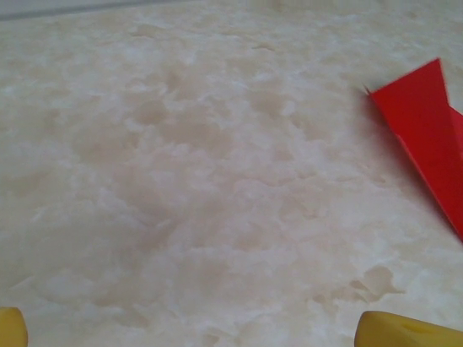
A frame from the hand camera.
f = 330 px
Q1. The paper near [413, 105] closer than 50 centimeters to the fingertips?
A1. Yes.

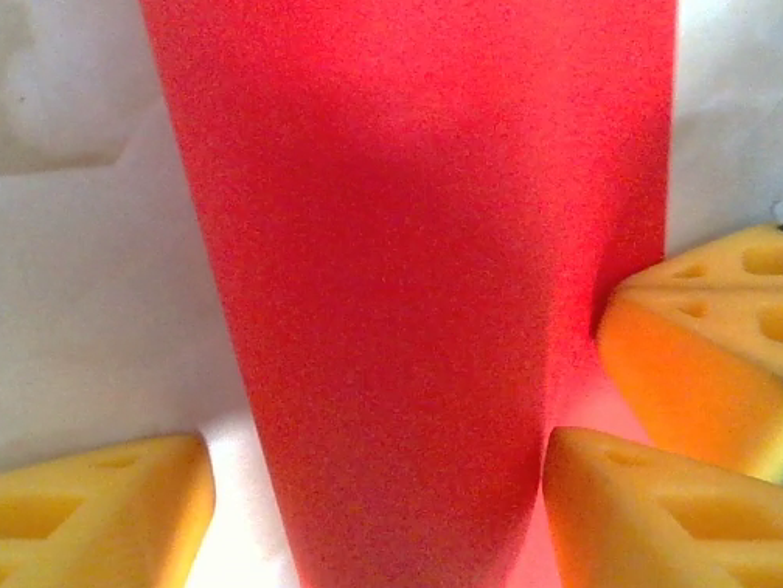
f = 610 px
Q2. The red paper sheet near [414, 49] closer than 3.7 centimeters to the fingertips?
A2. No.

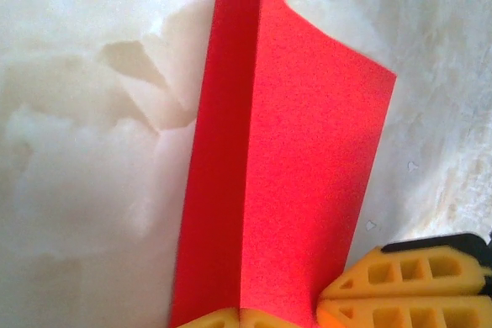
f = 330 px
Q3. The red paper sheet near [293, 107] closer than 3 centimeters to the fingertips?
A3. No.

